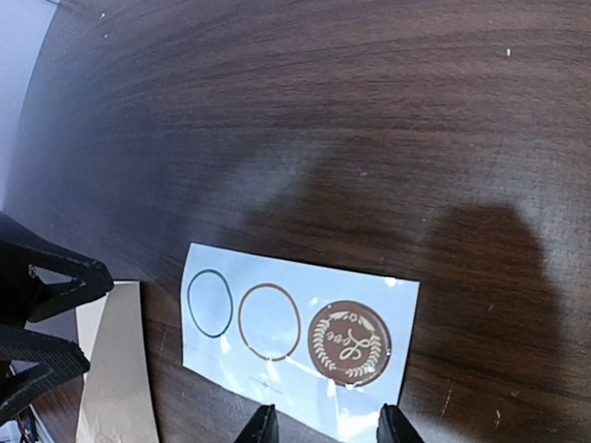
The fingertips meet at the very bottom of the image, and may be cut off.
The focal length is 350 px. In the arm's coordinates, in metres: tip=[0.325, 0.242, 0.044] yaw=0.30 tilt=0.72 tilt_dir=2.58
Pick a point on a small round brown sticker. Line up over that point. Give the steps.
Small round brown sticker: pixel (348, 333)
Going straight down, the gripper lands at: (370, 392)
Gap right in the image ≈ -0.008 m
Gap up in the image ≈ 0.022 m
Image right, in the arm's axes = (cos(yaw), sin(yaw)) = (cos(0.30), sin(0.30)) = (0.955, 0.296)
Image up, in the arm's axes = (-sin(yaw), cos(yaw)) = (-0.296, 0.955)
Move = gap right × image right + gap up × image up = -0.008 × (0.955, 0.296) + 0.022 × (-0.296, 0.955) = (-0.014, 0.019) m
New position = tip + move = (0.325, 0.242) + (-0.014, 0.019) = (0.311, 0.261) m
Distance to move = √((-0.014)² + 0.019²) = 0.024 m
Already lined up (within 0.02 m)? 0.024 ≥ 0.02, so no
